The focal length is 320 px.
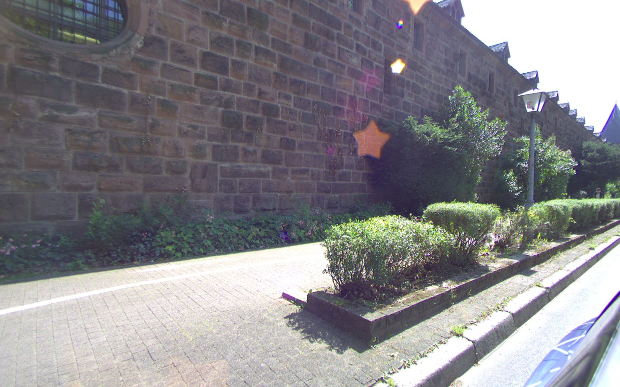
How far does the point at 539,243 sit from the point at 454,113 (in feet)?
24.6

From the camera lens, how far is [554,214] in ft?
25.5

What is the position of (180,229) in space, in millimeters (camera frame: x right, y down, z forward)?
(-2438, 745, 6225)

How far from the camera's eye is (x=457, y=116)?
11.2 m

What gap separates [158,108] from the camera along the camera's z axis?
6.67 m

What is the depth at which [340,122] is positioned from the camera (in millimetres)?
10267

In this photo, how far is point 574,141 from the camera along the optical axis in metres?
33.9

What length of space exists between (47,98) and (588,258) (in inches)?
410

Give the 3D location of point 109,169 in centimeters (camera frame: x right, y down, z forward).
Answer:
(-375, -37, 613)

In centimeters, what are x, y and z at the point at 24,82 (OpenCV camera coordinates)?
(-461, -170, 525)

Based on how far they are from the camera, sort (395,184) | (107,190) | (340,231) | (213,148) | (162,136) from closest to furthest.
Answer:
1. (107,190)
2. (162,136)
3. (213,148)
4. (340,231)
5. (395,184)

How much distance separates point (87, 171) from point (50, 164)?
0.54 meters

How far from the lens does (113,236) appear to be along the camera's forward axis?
5190 millimetres

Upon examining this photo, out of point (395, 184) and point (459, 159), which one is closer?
point (395, 184)

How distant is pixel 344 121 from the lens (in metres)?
10.4

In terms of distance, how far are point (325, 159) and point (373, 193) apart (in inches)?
104

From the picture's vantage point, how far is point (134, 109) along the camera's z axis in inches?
249

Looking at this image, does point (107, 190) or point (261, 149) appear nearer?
point (107, 190)

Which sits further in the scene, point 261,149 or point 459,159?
point 459,159

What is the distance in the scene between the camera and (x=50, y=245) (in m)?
5.48

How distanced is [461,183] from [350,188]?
15.3ft

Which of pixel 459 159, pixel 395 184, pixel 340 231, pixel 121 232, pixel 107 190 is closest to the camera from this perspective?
pixel 121 232

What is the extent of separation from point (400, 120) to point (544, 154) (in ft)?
40.7
